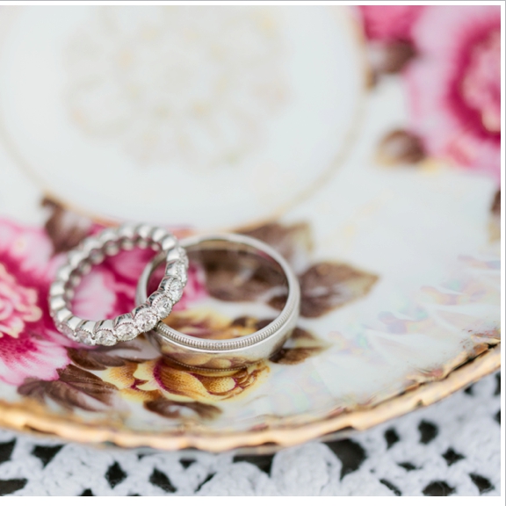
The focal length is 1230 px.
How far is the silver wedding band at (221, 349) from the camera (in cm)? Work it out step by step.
Opposite edges: (134, 301), (301, 301)
Physical span ≈ 2.1 cm
Span in pixels = 301 − 134 = 167 px
Depth = focal length × physical span / span in pixels = 1230 × 2.1 / 167 = 15.5 cm
